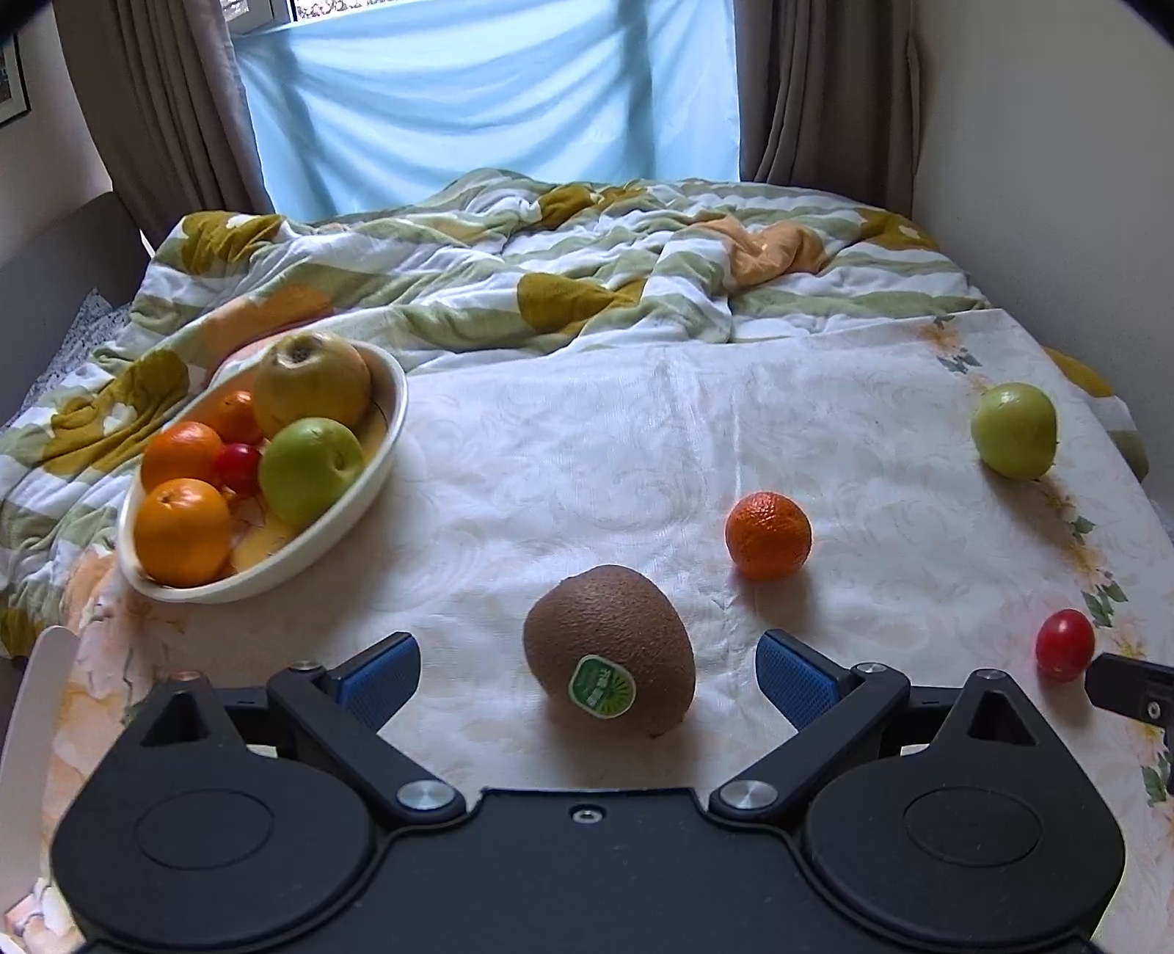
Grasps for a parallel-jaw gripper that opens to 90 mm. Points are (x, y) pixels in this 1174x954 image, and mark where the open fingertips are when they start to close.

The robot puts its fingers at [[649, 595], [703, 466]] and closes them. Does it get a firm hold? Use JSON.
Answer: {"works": false, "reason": "misses"}

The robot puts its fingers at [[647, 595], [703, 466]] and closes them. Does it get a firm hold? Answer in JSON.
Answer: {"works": false, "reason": "misses"}

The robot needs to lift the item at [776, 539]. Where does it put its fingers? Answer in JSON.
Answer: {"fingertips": [[740, 625], [781, 488]]}

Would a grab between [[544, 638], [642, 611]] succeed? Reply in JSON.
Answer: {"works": false, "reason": "too_narrow"}

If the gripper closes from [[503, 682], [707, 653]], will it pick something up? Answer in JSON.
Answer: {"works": true}

